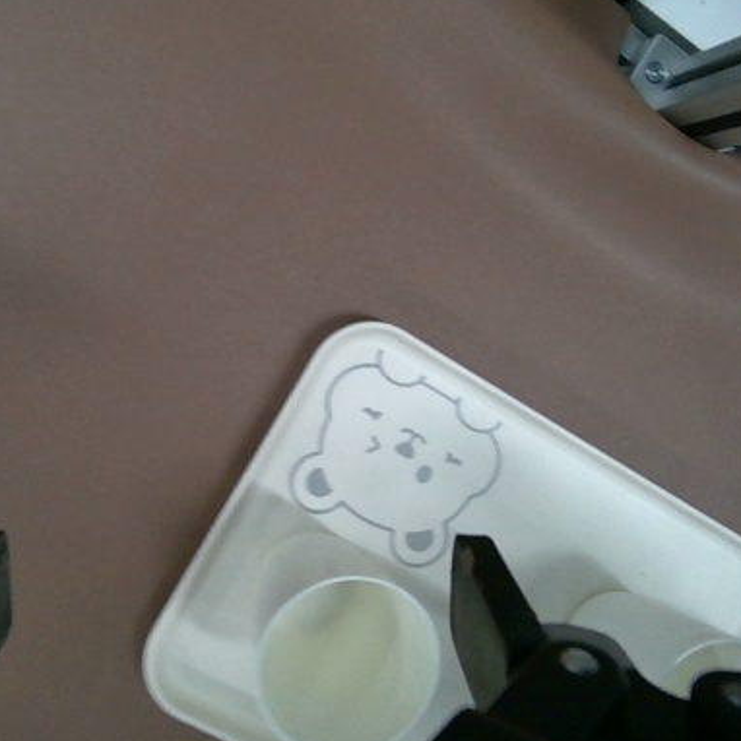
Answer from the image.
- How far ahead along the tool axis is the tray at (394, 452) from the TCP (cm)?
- 22.2 centimetres along the approach axis.
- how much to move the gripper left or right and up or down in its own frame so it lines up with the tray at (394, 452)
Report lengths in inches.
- Move 2.8 inches to the right and 1.6 inches down.
